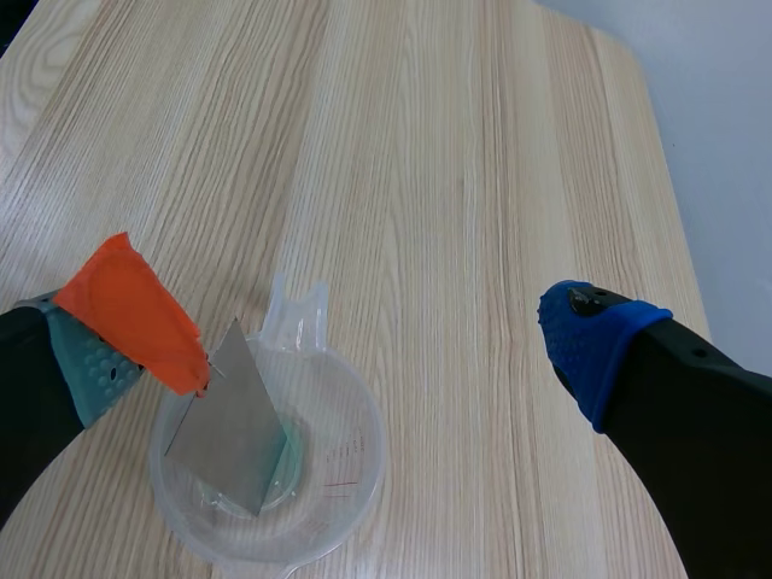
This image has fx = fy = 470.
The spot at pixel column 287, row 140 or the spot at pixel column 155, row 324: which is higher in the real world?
the spot at pixel column 155, row 324

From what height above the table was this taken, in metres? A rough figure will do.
0.29 m

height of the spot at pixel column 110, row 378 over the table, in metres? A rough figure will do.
0.18 m

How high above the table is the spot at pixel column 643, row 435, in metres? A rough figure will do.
0.23 m

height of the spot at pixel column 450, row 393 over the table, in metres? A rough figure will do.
0.00 m

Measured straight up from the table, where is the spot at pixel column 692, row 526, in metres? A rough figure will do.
0.23 m

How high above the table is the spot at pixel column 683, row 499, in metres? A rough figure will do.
0.23 m

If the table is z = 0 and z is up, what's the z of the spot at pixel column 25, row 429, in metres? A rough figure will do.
0.19 m

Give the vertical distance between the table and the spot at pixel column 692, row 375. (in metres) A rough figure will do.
0.24 m

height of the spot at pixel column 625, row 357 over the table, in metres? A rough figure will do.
0.23 m

